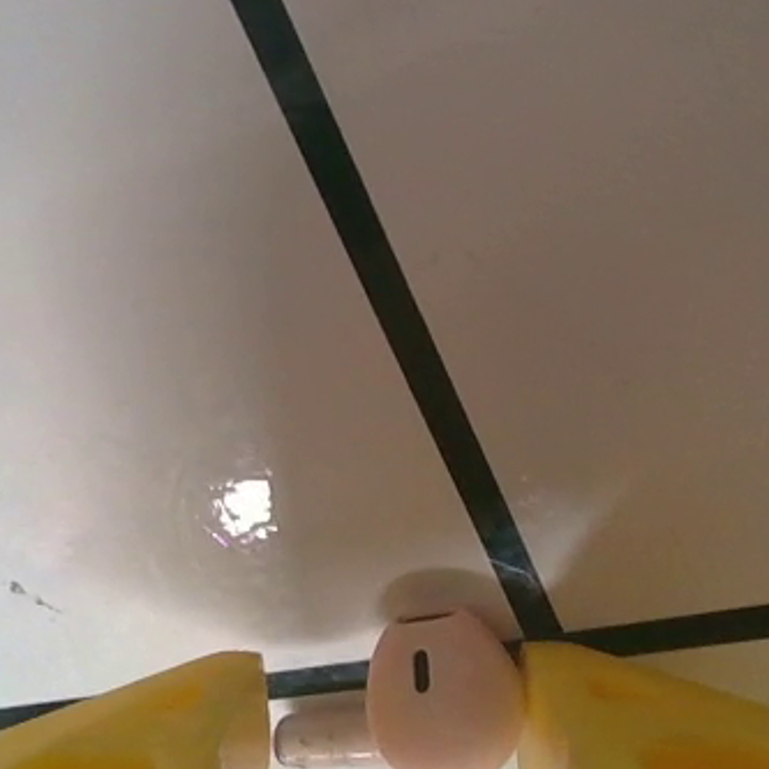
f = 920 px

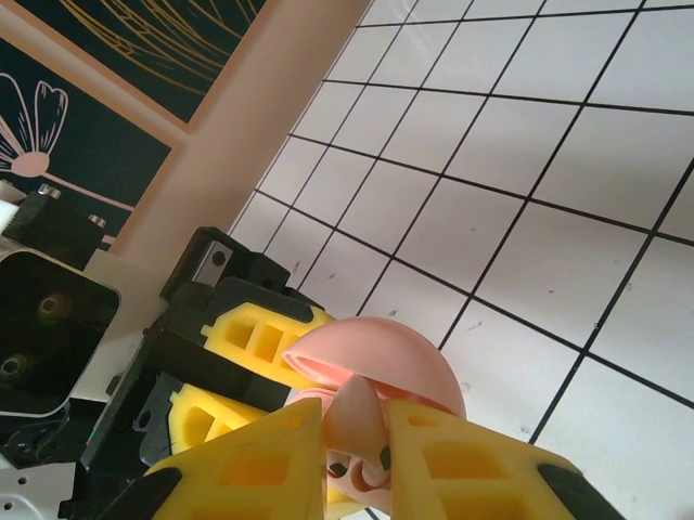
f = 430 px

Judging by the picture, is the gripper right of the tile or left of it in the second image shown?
left
